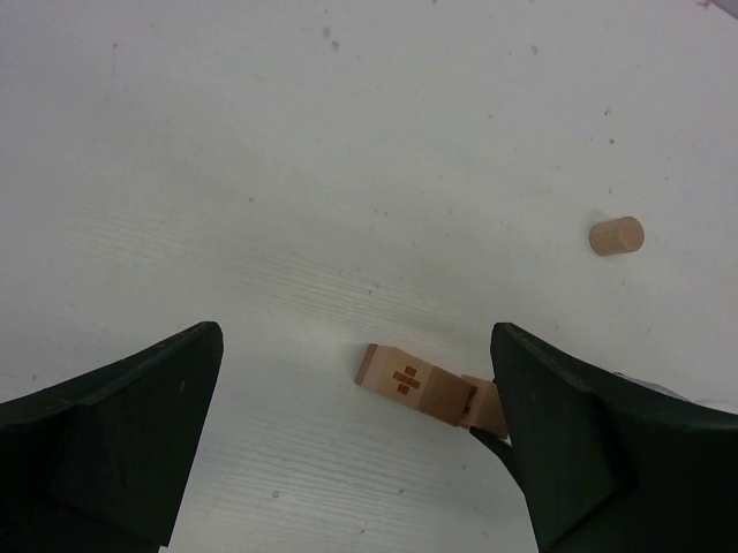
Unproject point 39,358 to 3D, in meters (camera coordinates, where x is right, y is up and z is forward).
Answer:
(-0.188, -0.044, 0.248)

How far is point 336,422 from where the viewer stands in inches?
11.80

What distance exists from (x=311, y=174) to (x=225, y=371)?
0.143 meters

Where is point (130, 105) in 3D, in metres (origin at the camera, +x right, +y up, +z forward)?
(-0.152, 0.109, 0.276)

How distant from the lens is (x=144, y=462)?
0.100 m

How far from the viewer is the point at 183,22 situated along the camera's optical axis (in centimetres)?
29.2

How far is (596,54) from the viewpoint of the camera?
16.28 inches

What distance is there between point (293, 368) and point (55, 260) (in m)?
0.151

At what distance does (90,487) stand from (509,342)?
10.5 cm

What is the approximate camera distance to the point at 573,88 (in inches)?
15.76

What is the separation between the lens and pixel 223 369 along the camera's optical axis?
0.912 feet

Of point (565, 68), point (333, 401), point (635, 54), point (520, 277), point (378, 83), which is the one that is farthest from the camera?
point (635, 54)

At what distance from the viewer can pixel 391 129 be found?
0.336 meters

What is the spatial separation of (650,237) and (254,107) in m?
0.365

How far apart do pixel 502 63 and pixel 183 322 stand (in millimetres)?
323

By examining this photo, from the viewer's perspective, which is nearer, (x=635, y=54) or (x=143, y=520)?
(x=143, y=520)

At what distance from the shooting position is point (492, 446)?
282 millimetres

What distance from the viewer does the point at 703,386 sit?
42.2cm

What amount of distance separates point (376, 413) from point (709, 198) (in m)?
0.403

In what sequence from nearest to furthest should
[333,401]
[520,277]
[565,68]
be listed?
[333,401] < [520,277] < [565,68]

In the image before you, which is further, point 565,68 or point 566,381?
point 565,68

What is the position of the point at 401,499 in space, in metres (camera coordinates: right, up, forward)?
(0.018, -0.152, 0.309)
